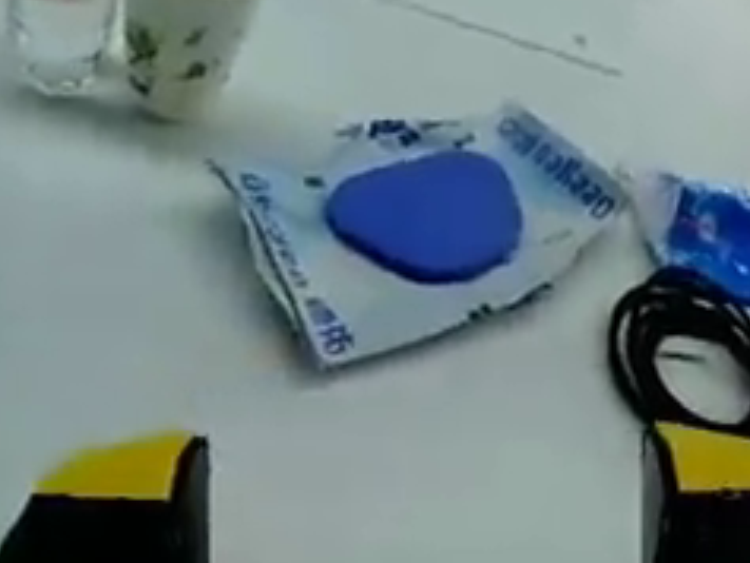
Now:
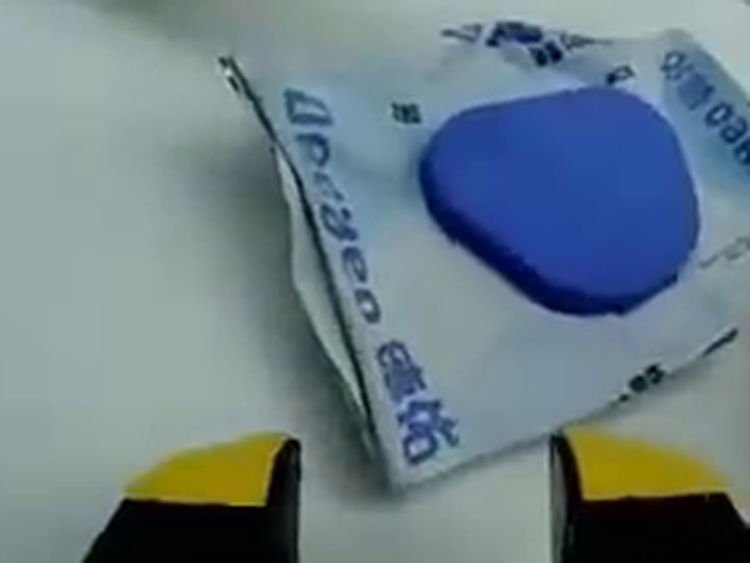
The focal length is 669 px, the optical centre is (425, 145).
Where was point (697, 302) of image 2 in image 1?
[519, 269]
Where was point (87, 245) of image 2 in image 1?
[143, 265]
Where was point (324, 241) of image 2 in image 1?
[270, 247]
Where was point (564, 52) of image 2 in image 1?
[421, 133]
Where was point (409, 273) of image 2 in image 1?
[322, 264]
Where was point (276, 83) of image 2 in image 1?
[237, 170]
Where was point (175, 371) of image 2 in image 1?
[198, 321]
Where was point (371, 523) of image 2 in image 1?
[306, 398]
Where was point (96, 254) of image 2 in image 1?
[149, 269]
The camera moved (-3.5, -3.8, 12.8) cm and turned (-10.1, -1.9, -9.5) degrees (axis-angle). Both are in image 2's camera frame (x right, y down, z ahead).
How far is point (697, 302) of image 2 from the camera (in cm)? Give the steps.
Same point in image 1: (519, 269)
Lens distortion: too large to triangulate
Estimated depth ≈ 19.6 cm
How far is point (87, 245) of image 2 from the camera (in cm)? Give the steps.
Same point in image 1: (143, 265)
Lens distortion: too large to triangulate
Estimated depth ≈ 13.6 cm
